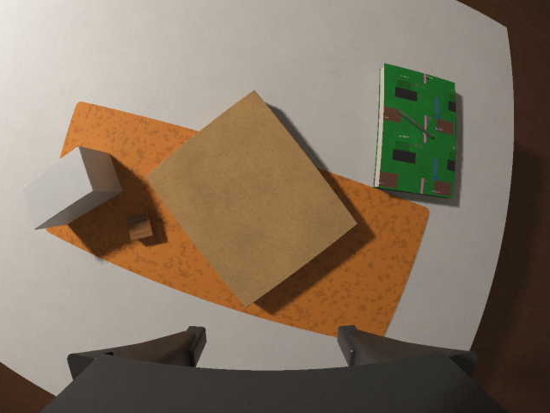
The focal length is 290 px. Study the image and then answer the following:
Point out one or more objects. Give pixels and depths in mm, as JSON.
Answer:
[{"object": "block", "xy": [141, 225], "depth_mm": 412}, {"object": "box", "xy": [250, 199], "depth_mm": 395}, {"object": "book", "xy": [406, 142], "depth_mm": 408}]

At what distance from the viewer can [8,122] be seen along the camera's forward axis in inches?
16.54

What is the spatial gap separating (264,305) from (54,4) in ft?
2.545

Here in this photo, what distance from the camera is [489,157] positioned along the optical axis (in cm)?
43.7

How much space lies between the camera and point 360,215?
0.436m

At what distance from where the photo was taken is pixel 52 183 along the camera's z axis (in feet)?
1.113

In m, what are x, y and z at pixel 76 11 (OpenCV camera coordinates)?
(-0.412, -0.407, 0.413)

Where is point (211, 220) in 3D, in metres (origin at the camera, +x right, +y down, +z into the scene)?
(-0.087, 0.020, 0.395)

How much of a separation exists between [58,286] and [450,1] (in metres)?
0.973

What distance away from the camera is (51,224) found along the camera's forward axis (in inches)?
14.76

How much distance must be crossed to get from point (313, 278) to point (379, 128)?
0.255 metres

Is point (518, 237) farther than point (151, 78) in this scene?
Yes

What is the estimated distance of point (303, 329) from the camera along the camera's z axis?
1.457 feet

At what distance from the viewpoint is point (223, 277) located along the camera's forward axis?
399mm

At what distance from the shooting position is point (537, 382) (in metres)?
1.137

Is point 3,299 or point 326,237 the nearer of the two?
point 326,237

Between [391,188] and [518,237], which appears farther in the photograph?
[518,237]

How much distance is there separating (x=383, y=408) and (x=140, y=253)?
461mm
